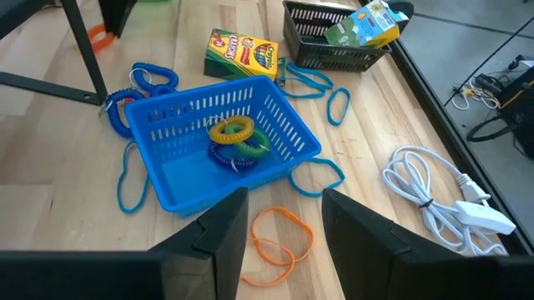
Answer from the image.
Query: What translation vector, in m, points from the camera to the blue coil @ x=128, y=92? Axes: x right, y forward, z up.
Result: (-0.148, 0.294, 0.064)
